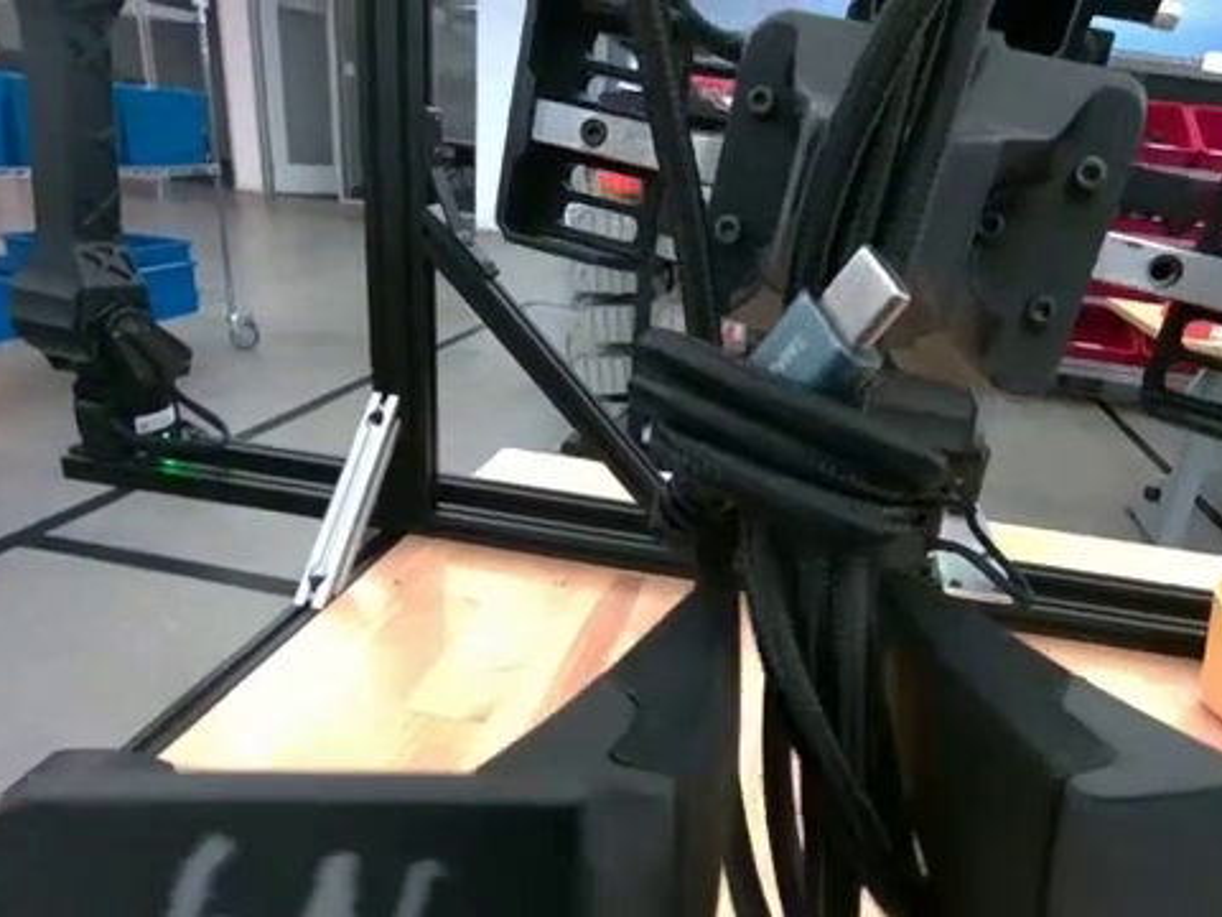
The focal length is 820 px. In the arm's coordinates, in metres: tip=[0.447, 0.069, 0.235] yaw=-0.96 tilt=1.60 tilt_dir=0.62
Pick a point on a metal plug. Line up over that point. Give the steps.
Metal plug: at (861, 301)
Going straight down, the gripper lands at: (804, 599)
Offset right in the image ≈ 0.002 m
Offset up in the image ≈ -0.004 m
Image right, in the arm's axes = (cos(yaw), sin(yaw)) = (cos(-0.96), sin(-0.96)) = (0.574, -0.819)
Image up, in the arm's axes = (-sin(yaw), cos(yaw)) = (0.819, 0.574)
Move = offset right · image right + offset up · image up = 0.002 · (0.574, -0.819) + (-0.004) · (0.819, 0.574) = (-0.002, -0.004) m
Target = tip + move = (0.447, 0.069) + (-0.002, -0.004) = (0.445, 0.065) m
Distance to move = √((-0.002)² + (-0.004)²) = 0.004 m
Lined up to begin with (within 0.02 m)? 0.004 < 0.02, so yes
